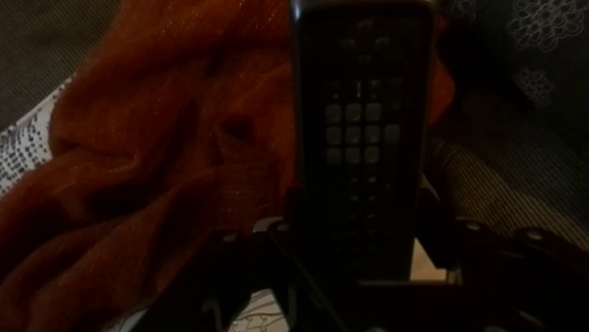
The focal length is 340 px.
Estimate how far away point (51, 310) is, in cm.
33.3
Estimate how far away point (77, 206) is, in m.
0.335
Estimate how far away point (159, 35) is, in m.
0.290
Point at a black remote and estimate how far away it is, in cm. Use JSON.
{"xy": [362, 39], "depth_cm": 11.1}
